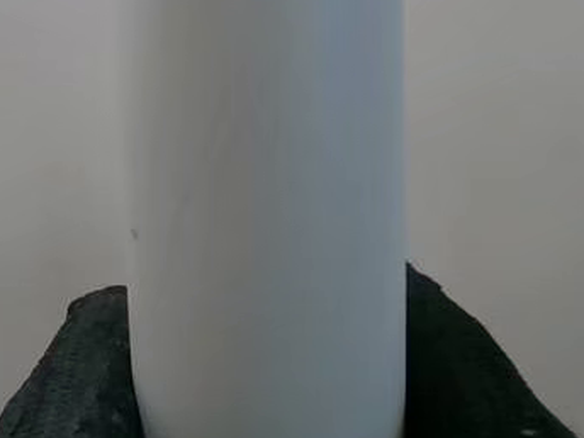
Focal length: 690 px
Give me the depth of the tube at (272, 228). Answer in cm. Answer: Roughly 6.1 cm.
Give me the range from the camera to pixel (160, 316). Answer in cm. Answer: Roughly 6.4 cm.
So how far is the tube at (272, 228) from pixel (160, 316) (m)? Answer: Roughly 0.014 m.
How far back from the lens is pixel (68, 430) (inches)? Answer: Roughly 2.3 in.
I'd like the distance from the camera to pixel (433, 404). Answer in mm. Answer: Roughly 68 mm.
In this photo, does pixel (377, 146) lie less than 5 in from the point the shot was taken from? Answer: Yes.
